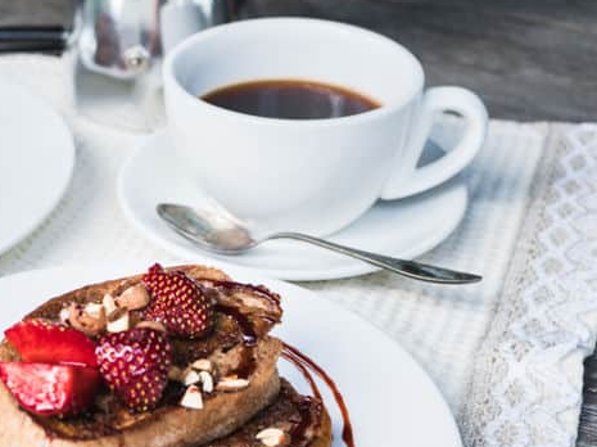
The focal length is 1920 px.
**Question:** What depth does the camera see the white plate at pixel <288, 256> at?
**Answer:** Approximately 792 millimetres.

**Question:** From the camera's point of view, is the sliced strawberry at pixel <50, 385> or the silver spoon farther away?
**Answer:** The silver spoon.

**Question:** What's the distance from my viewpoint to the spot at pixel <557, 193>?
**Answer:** Approximately 861 millimetres.

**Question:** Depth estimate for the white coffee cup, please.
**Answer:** Approximately 770 millimetres.

